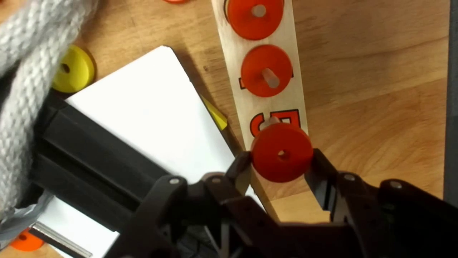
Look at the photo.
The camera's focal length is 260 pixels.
the pale wooden rack near (251, 101) distance from the white board near (150, 115) (metres):
0.077
nearest to cam (the orange-red disc near (273, 168)|the pale wooden rack near (251, 101)):
orange-red disc
the orange-red disc near (273, 168) - width (metres):
0.036
